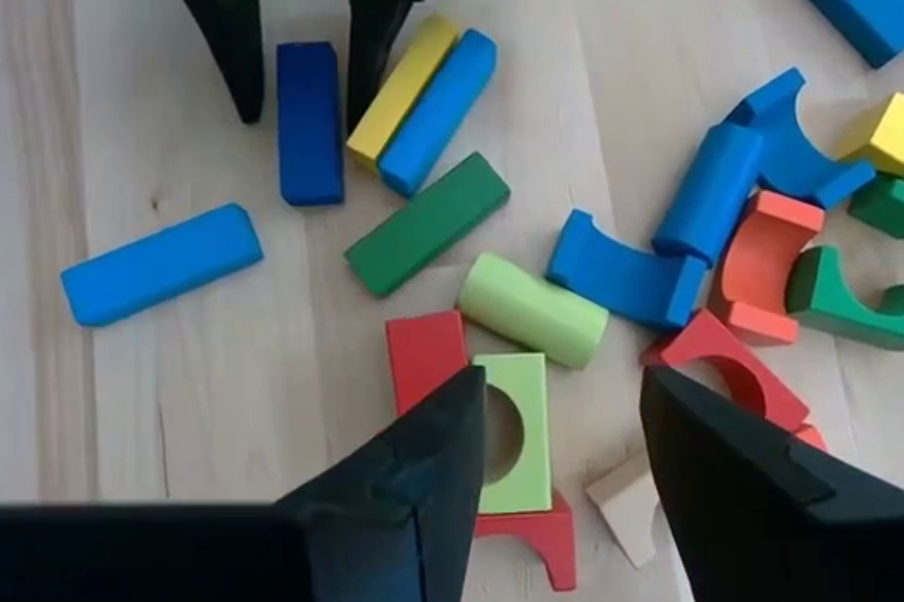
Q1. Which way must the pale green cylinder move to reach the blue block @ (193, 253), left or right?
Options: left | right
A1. left

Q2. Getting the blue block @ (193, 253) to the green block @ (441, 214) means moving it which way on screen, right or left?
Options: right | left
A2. right

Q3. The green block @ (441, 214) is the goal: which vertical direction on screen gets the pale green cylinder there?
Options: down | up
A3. up

